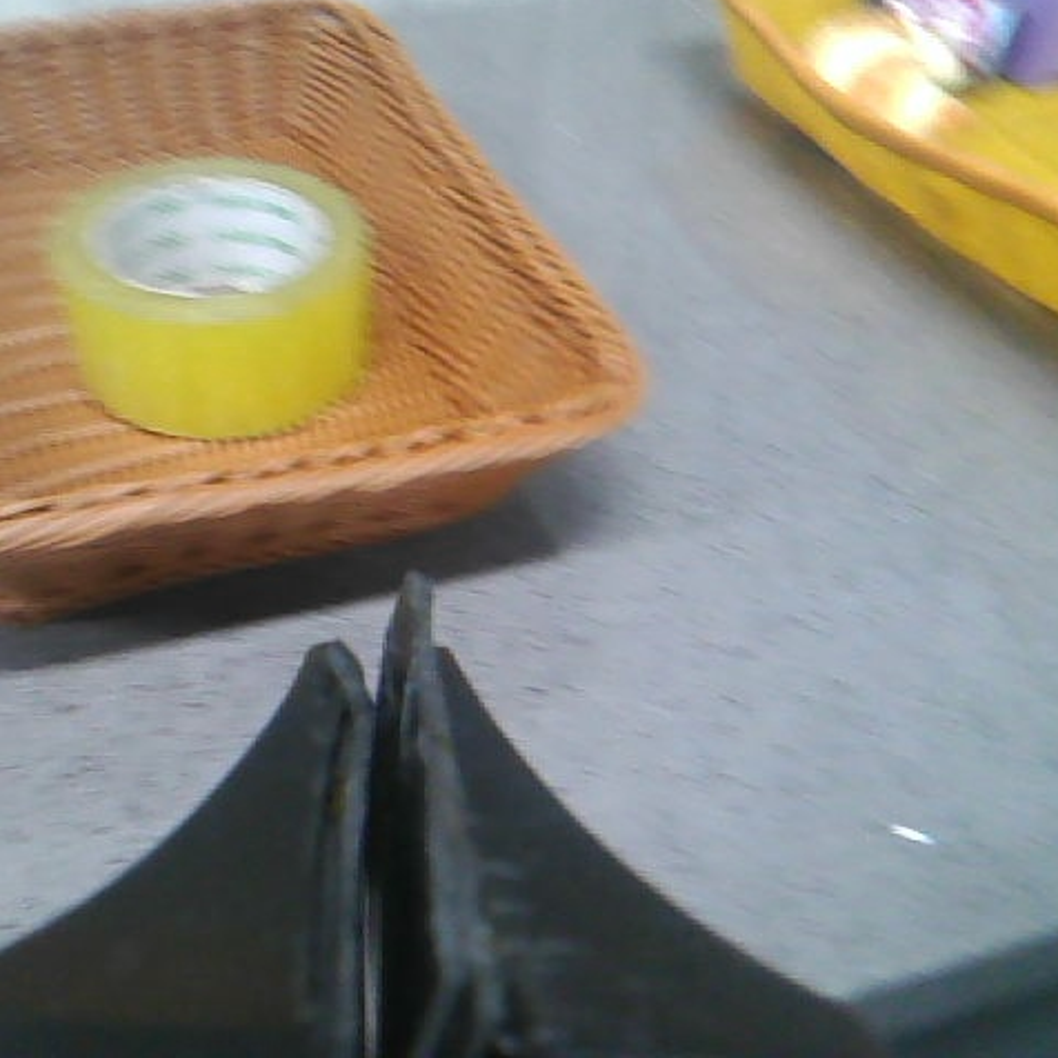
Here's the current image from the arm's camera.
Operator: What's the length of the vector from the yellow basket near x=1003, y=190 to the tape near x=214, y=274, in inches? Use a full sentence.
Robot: The segment joining the yellow basket near x=1003, y=190 and the tape near x=214, y=274 has a length of 11.8 inches.
